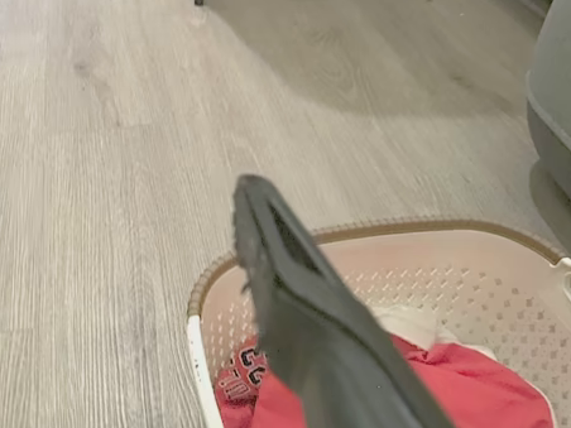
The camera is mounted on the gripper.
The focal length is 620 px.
which farther point x=451, y=186 or point x=73, y=379	point x=451, y=186
point x=42, y=35 ↔ point x=1, y=11 distance (millimeters)	129
estimated 3D distance, point x=78, y=97 to point x=73, y=379 (millimeters)	447
more distant: point x=42, y=35 or point x=407, y=150	point x=42, y=35
